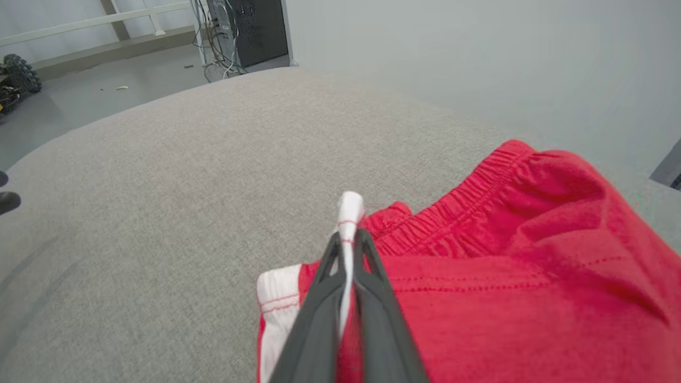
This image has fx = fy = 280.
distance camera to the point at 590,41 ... 43 centimetres
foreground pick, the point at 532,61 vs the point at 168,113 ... the point at 168,113
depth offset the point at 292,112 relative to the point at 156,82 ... -129 centimetres
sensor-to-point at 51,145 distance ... 35 centimetres
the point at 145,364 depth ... 13 centimetres
